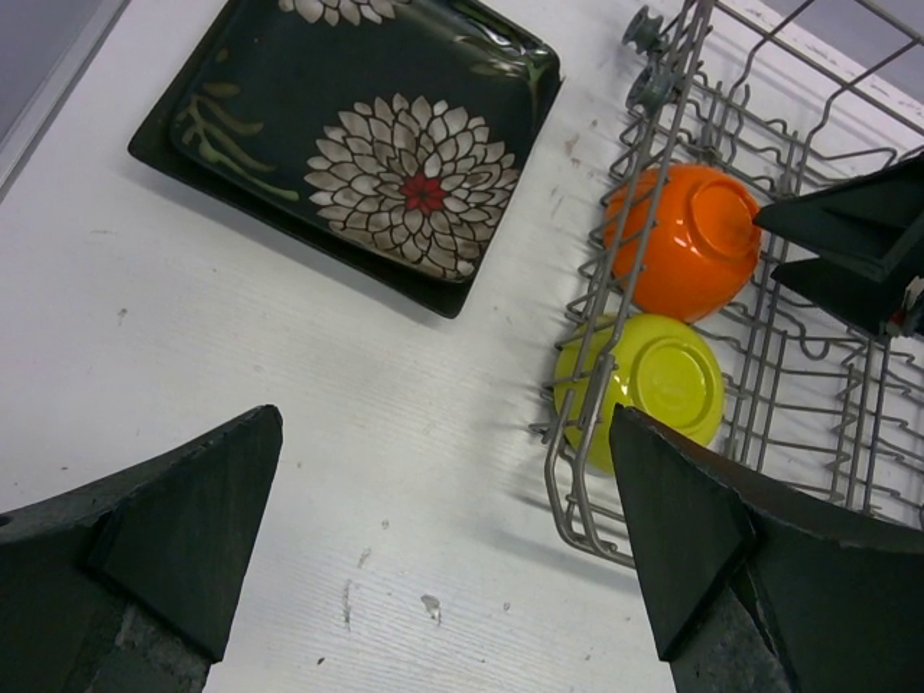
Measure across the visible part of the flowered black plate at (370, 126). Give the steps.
Actual size ≈ 20.0 cm
Edges: (210, 30), (514, 186)
Apparent size = sqrt((514 - 210)^2 + (186 - 30)^2) = 342 px
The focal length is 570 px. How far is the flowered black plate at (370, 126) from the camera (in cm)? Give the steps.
Depth = focal length * actual size / apparent size = 570 * 20.0 / 342 = 33.3 cm
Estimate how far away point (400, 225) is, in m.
0.345
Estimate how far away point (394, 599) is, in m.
0.330
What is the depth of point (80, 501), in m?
0.085
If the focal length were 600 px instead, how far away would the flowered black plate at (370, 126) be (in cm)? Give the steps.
Depth = focal length * actual size / apparent size = 600 * 20.0 / 342 = 35.1 cm
